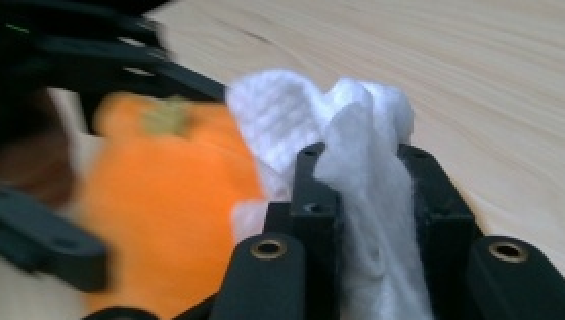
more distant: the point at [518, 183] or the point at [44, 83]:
the point at [518, 183]
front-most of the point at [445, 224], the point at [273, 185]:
the point at [445, 224]
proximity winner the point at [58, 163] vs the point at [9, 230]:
the point at [9, 230]
